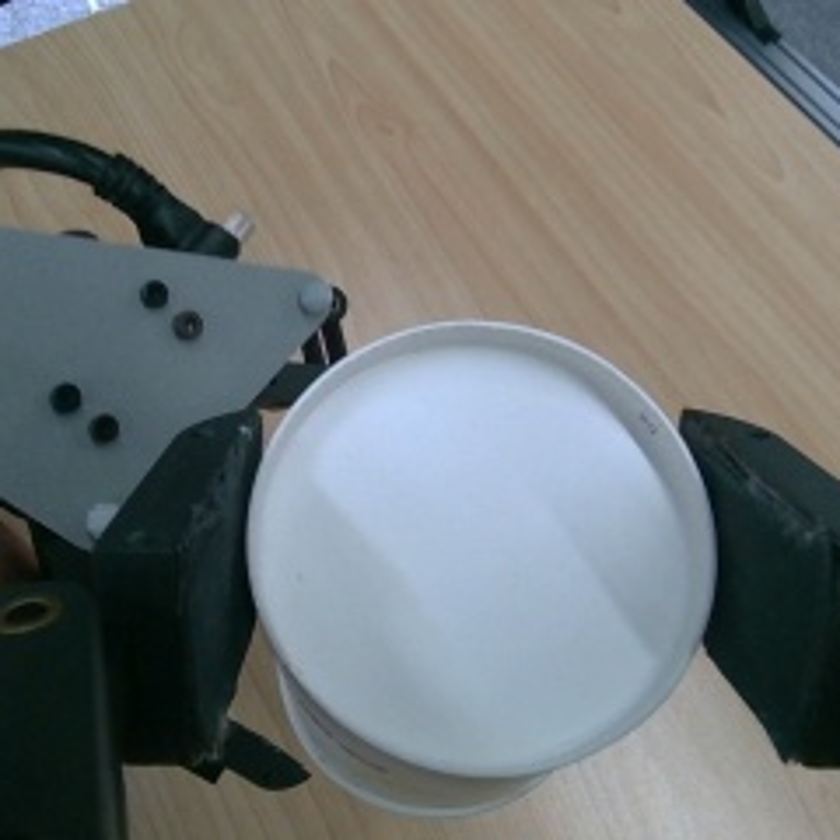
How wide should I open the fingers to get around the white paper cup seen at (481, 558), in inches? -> 2.0 in
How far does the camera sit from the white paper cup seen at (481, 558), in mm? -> 84 mm
